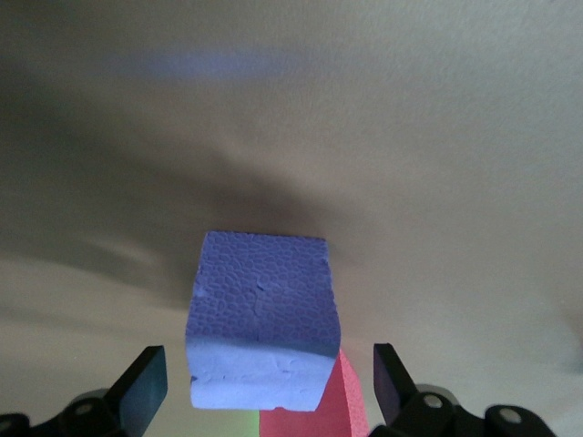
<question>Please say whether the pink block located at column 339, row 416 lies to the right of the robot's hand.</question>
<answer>Yes</answer>
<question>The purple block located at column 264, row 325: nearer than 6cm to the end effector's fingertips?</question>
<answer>Yes</answer>
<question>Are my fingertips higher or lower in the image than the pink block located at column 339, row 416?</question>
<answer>Higher</answer>
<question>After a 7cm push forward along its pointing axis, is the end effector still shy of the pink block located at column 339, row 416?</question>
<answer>No</answer>
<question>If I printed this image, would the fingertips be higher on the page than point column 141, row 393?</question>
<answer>Yes</answer>
